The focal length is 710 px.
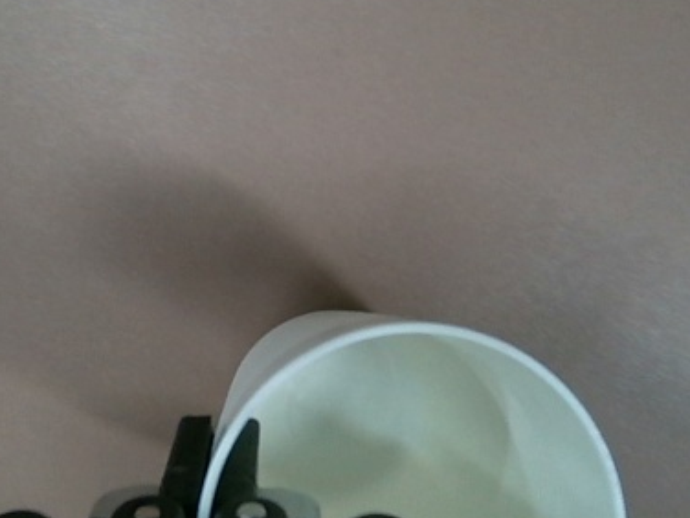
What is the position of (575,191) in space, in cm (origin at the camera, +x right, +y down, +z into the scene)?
(6.4, -1.9, 20.8)

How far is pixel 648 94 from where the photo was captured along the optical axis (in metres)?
0.205

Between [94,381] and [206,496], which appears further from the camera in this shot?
[94,381]

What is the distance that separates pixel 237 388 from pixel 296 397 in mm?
40

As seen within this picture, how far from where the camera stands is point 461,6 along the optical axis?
19.5 centimetres

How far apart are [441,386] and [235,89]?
0.330ft

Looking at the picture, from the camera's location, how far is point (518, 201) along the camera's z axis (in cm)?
20.6

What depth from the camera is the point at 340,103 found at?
195mm

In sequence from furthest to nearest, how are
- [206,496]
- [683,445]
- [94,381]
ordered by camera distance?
[683,445], [94,381], [206,496]

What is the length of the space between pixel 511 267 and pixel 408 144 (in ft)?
0.151

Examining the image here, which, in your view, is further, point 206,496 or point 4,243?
point 4,243

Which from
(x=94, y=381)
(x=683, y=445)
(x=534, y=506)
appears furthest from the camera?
(x=683, y=445)

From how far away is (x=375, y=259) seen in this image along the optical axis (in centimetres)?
20.4

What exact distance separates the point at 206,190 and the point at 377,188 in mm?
48

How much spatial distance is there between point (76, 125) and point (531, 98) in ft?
0.414

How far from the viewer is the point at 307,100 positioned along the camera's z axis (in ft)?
0.637

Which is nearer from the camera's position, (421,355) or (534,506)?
(534,506)

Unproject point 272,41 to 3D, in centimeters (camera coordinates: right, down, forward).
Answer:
(-2.0, -5.9, 19.0)

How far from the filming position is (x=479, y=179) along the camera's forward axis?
20.4 cm

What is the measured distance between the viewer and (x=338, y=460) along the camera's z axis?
0.215m

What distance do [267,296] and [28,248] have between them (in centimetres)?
6.9

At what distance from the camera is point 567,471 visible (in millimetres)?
172

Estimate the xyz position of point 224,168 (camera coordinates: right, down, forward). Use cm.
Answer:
(-3.3, -2.5, 19.4)
